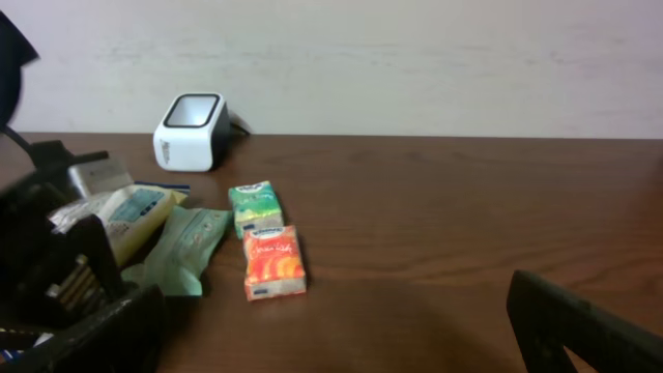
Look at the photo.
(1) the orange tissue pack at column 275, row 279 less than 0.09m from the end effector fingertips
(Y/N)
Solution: N.
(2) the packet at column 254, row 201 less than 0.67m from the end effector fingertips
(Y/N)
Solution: Y.
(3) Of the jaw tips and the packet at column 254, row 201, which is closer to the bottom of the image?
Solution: The jaw tips.
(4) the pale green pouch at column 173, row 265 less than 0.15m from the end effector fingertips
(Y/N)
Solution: N.
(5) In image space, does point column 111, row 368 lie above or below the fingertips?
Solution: Below.
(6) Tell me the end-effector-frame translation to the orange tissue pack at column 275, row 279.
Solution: Left 0.047m / down 0.122m / forward 0.156m.
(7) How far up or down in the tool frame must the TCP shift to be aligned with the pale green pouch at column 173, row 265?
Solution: Down 0.114m.
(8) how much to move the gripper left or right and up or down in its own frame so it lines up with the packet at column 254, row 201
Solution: Left 0.086m / down 0.104m.
